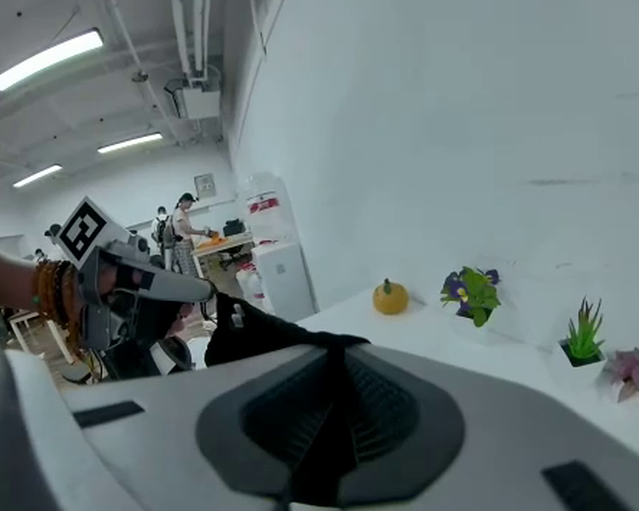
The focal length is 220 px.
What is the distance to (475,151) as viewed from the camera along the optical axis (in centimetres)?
30.9

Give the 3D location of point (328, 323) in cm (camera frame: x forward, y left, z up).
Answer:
(60.2, -2.5, -19.1)

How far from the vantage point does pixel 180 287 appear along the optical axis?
212mm

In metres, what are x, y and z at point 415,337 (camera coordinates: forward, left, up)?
(0.454, -0.213, -0.190)

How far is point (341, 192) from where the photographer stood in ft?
2.581

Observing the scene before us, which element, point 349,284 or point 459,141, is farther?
point 349,284

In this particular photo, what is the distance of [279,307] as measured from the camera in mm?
1447

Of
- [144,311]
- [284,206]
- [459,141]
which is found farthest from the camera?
[284,206]

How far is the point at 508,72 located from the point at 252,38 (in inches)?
79.71

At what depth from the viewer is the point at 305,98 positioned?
819 mm

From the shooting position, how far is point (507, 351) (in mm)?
317

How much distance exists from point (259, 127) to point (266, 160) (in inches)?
13.00

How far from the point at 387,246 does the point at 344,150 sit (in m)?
0.360

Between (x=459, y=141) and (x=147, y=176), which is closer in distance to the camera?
(x=459, y=141)

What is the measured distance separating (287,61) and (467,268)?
4.071 ft

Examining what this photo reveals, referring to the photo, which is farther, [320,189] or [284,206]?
[284,206]

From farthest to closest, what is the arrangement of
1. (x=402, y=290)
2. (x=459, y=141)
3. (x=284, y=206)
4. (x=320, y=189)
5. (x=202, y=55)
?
(x=202, y=55) → (x=284, y=206) → (x=320, y=189) → (x=402, y=290) → (x=459, y=141)

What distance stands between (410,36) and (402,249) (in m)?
0.535

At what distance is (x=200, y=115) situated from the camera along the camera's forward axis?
300.0 cm

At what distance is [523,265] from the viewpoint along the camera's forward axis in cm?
29.0

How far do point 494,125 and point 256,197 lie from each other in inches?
51.09

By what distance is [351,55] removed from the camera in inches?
19.20

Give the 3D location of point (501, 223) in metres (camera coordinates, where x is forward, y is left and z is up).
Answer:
(0.309, -0.323, 0.050)
